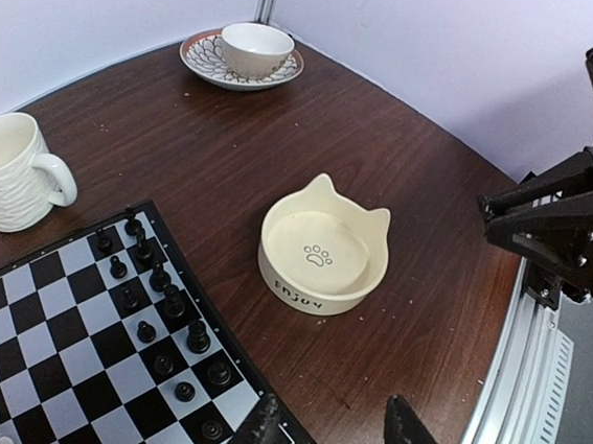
Tell me if the white bowl at column 323, row 244 would slide into a 270mm opening without touching the sides. True or false?
=> true
Depth-wise, the board at column 80, row 395 or the white bowl at column 323, row 244: which comes first?
=> the board
how far away is the patterned plate at column 202, row 48 from the camera in this shot
=> 523mm
Length of the straight line joining the board at column 80, row 395 and the patterned plate at column 202, row 48?
=> 542mm
